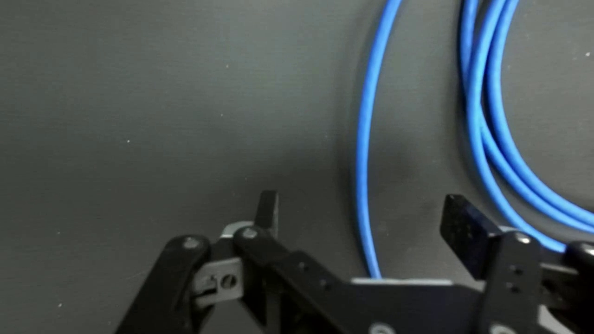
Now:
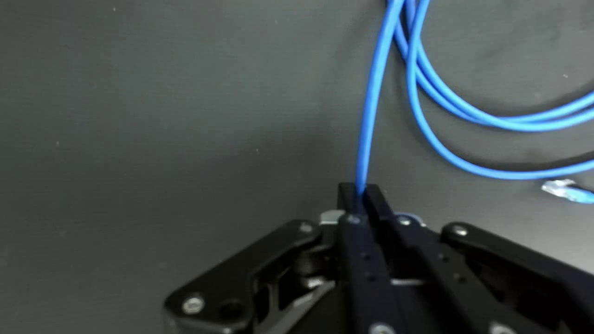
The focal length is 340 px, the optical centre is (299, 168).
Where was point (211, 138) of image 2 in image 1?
hidden
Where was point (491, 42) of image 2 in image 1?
out of view
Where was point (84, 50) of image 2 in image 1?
[93, 193]
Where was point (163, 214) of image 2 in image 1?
out of view
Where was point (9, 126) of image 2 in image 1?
[1, 288]
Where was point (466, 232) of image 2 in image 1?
on the gripper
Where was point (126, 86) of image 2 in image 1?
[145, 228]
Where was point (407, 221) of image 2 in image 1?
on the gripper
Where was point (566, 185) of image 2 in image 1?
out of view
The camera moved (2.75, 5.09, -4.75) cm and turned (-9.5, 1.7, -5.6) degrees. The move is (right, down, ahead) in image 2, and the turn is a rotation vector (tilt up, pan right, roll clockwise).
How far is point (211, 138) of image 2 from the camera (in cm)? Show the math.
Same point in image 1: hidden, so can't triangulate
Estimated depth ≈ 25.1 cm
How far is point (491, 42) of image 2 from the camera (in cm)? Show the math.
Same point in image 1: out of view, so can't triangulate
Estimated depth ≈ 21.6 cm
